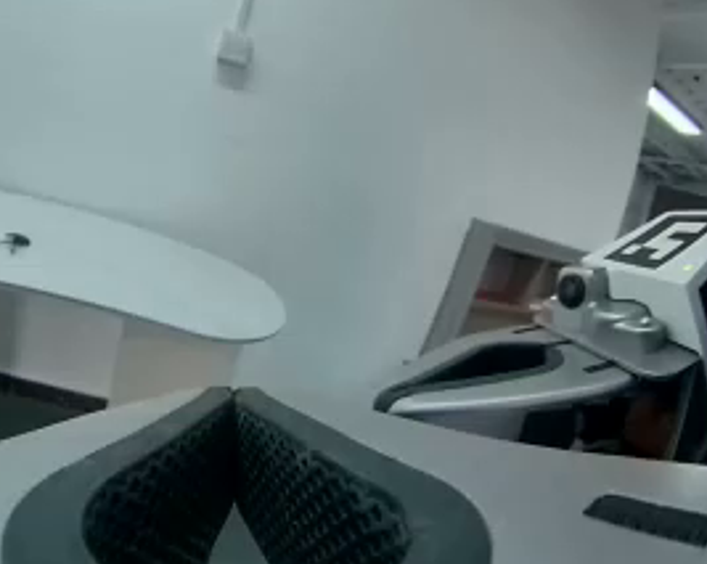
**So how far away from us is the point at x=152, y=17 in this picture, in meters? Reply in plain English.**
The camera sees the point at x=152, y=17 at a depth of 0.855 meters.

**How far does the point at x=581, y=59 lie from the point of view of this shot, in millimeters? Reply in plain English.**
Relative to the camera, the point at x=581, y=59 sits at a depth of 1539 millimeters.

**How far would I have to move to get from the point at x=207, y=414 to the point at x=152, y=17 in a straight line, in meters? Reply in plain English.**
From the point at x=207, y=414 to the point at x=152, y=17 it is 1.191 meters.

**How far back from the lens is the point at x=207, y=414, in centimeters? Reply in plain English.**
The depth of the point at x=207, y=414 is 9.7 centimeters.

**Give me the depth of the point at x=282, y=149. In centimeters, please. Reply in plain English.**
The point at x=282, y=149 lies at roughly 116.6 centimeters from the camera.

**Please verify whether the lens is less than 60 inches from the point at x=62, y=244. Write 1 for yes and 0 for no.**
1

